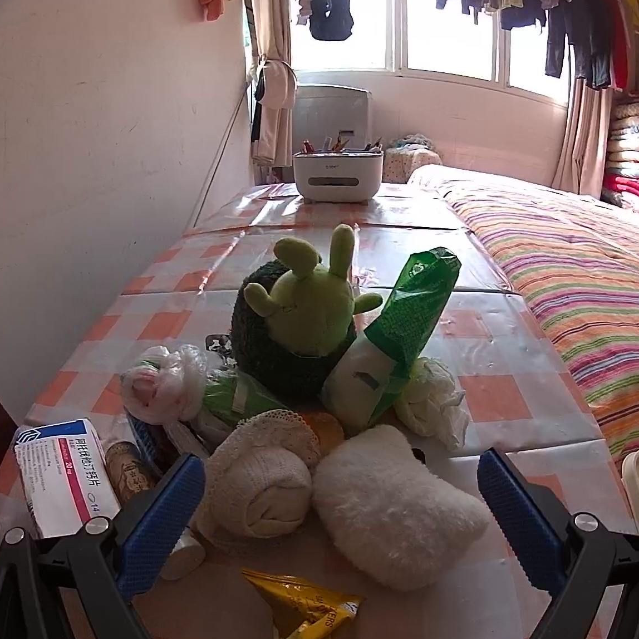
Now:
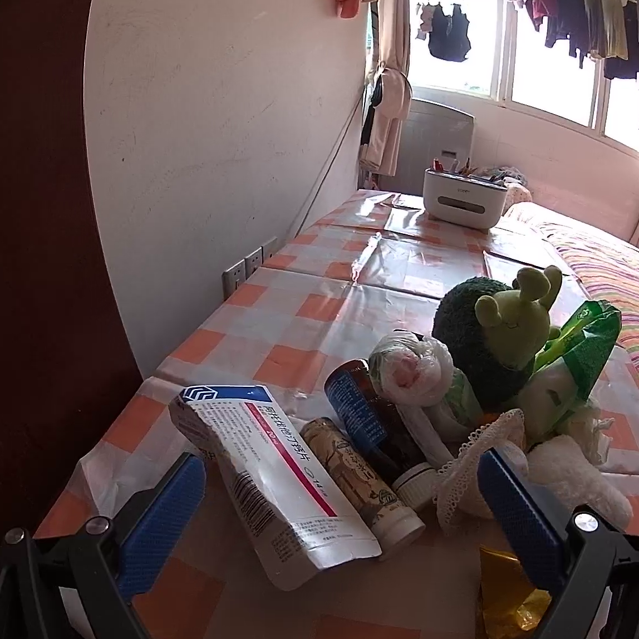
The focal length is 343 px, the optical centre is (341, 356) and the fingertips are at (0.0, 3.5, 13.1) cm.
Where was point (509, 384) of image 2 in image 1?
[313, 374]
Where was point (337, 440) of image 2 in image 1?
[126, 463]
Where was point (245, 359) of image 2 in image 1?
[88, 393]
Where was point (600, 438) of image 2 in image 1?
[455, 416]
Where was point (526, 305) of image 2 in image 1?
[304, 282]
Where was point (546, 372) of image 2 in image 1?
[350, 351]
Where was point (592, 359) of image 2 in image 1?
[402, 325]
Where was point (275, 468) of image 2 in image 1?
[58, 498]
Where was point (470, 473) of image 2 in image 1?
[207, 492]
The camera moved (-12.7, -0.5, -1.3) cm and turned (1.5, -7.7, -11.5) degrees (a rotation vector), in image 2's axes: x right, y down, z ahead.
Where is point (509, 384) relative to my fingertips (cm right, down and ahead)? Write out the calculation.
In image 1: (313, 374)
Lens distortion: too large to triangulate
Depth ~ 25.2 cm
Right of the camera ~ 13.6 cm
Down from the camera ~ 2.3 cm
Offset = (right, down, depth) - fingertips = (13.6, 2.3, 25.2) - (0.0, 3.5, 13.1) = (13.6, -1.2, 12.1) cm
Between the fingers? no
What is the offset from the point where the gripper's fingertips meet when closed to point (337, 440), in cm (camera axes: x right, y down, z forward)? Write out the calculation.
In image 1: (126, 463)
Lens distortion: too large to triangulate
Depth ~ 21.7 cm
Right of the camera ~ -0.2 cm
Down from the camera ~ 5.5 cm
Offset = (right, down, depth) - fingertips = (-0.2, 5.5, 21.7) - (0.0, 3.5, 13.1) = (-0.2, 2.0, 8.6) cm
Between the fingers? no
